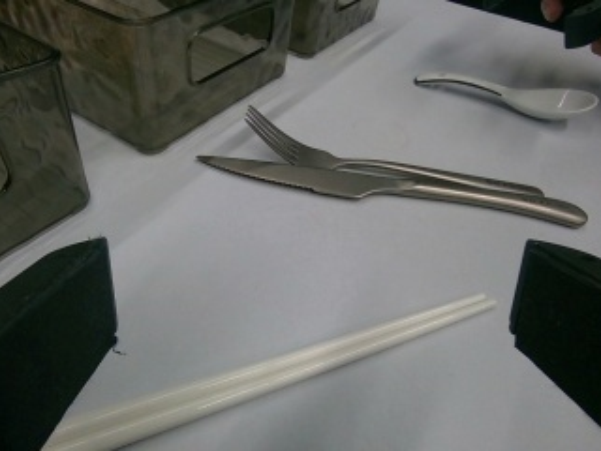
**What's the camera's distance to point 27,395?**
6.0 centimeters.

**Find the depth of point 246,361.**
16.1 centimeters.

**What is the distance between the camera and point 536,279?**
7.9 centimeters.

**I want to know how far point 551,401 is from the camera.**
17.2 centimeters.

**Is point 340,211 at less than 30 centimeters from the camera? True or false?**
True.

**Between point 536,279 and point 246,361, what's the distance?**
11.4 centimeters.

